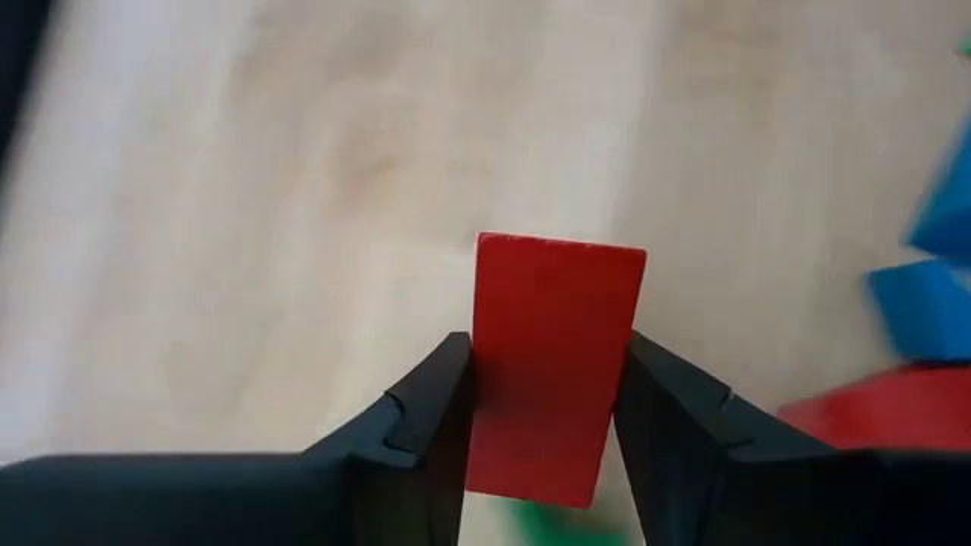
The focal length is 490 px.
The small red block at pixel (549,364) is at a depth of ninety-two millimetres.
